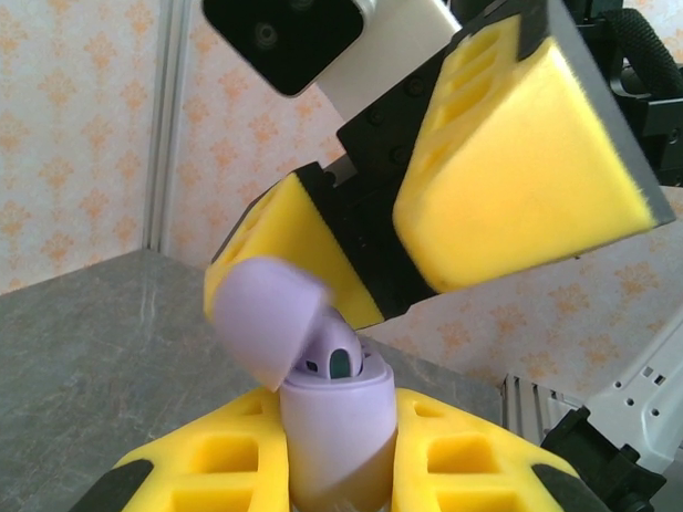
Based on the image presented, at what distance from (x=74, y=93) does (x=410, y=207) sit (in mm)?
749

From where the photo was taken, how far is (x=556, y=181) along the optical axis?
0.209ft

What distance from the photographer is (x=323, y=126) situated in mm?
730

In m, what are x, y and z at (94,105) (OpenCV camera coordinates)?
(-0.394, -0.240, 0.681)

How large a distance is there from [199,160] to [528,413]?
27.93 inches

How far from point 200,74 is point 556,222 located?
83.4cm

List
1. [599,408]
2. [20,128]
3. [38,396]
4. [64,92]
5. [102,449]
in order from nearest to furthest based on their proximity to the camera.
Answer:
1. [599,408]
2. [102,449]
3. [38,396]
4. [20,128]
5. [64,92]

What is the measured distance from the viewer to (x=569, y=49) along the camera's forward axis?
69 millimetres

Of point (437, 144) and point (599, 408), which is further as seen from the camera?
point (599, 408)

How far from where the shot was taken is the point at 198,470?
2.55 inches

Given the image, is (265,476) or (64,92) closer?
(265,476)

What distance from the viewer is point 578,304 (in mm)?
670

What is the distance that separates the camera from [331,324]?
7.5cm

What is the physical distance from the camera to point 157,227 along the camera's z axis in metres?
0.872

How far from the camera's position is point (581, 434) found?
1.275ft

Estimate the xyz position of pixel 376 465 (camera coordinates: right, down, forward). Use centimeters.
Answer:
(0.6, 3.3, 6.8)

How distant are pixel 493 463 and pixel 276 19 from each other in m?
0.134
